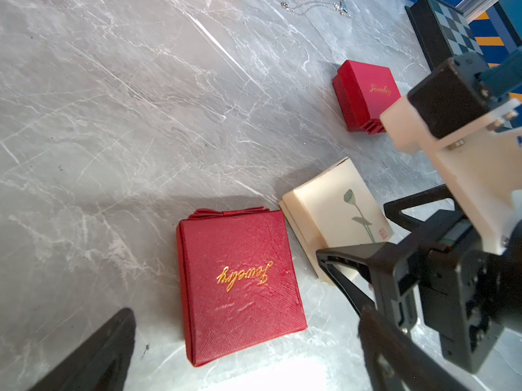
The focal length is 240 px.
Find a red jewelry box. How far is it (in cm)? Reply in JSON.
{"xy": [240, 297], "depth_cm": 16.4}
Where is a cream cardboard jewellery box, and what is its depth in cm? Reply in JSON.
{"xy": [334, 215], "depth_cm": 22.1}
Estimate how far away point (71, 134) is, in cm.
18.7
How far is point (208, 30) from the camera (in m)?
0.278
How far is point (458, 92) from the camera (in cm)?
11.7
